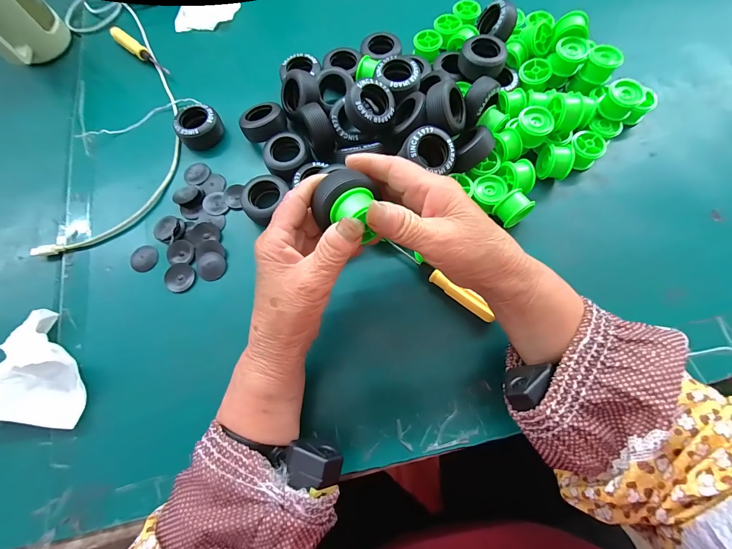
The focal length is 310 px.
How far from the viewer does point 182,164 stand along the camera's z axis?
34.6cm

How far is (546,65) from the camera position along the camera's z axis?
1.129ft

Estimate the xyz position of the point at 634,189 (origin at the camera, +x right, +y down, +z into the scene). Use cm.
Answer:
(27.4, -8.6, 31.7)

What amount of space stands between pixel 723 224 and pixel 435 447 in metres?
0.350

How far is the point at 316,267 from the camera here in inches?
7.48

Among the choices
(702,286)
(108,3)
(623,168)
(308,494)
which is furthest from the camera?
(108,3)

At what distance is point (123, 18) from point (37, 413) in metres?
0.508

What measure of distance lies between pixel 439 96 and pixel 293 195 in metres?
0.178

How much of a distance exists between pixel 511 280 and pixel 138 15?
1.959 ft

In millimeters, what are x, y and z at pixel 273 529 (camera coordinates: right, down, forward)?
(-53, 146, 178)

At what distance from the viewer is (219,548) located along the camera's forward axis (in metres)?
0.186

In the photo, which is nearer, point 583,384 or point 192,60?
point 583,384

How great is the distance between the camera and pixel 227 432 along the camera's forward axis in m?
0.204

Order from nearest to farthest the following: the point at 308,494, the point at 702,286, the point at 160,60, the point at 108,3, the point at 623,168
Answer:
the point at 308,494
the point at 702,286
the point at 623,168
the point at 160,60
the point at 108,3

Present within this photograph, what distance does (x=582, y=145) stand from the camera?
316 millimetres

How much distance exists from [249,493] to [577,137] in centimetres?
41.7

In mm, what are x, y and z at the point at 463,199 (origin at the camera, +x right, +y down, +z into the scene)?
(61, -47, 195)

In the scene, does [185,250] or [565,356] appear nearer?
[565,356]

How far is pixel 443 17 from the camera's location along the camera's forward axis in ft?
1.241

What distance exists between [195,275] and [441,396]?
0.263 meters

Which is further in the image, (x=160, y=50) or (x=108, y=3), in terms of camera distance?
(x=108, y=3)

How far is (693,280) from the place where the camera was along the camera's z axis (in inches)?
11.43

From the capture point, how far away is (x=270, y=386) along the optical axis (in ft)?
0.679
